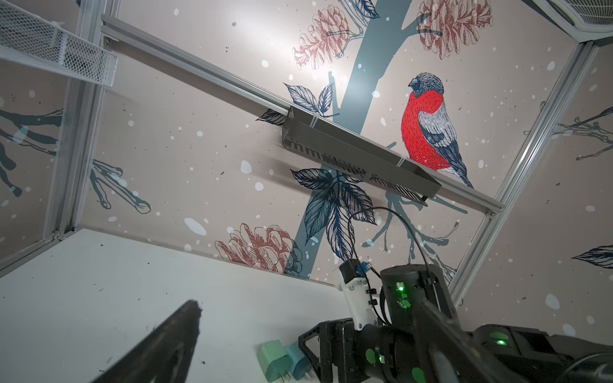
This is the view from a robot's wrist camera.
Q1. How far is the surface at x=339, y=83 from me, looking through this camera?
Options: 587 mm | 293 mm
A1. 587 mm

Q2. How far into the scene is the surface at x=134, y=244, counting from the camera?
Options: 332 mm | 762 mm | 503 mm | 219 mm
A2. 503 mm

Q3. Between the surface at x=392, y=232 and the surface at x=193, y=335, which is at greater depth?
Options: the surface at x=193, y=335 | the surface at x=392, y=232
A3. the surface at x=392, y=232

